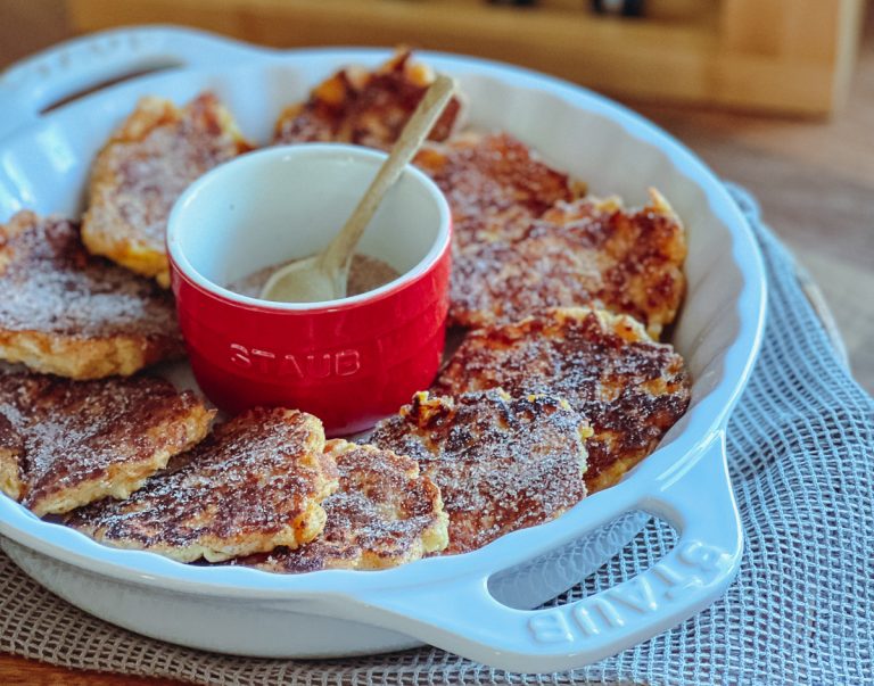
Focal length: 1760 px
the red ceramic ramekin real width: 9.9 cm
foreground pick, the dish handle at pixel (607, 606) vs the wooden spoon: The dish handle
